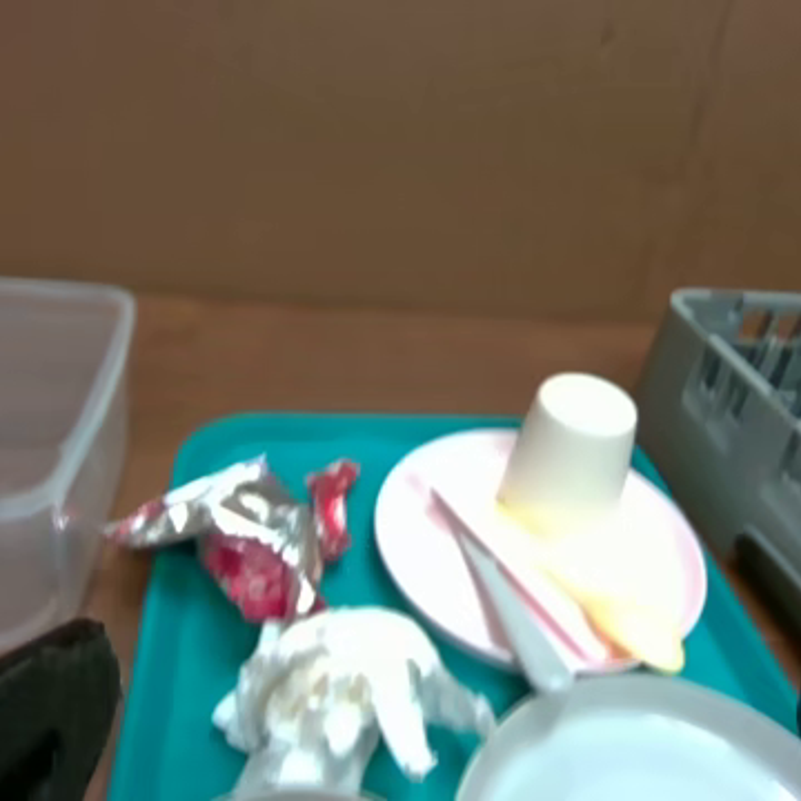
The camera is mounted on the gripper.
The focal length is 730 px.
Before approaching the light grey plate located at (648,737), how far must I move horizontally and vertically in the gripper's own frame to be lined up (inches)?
3.3 inches right, then 8.1 inches down
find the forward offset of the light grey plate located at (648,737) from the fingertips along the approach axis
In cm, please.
about 15.4 centimeters
